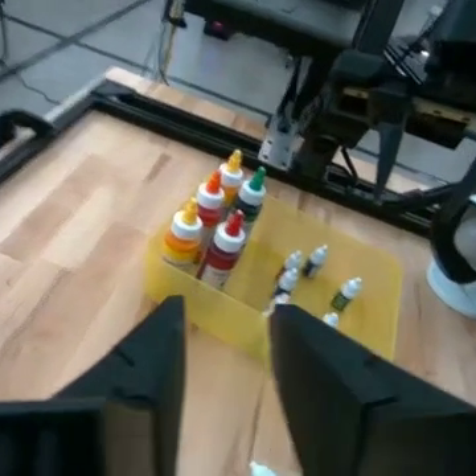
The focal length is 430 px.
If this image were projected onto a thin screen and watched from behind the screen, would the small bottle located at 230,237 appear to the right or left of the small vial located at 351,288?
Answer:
right
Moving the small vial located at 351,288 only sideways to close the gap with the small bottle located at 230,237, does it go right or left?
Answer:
left
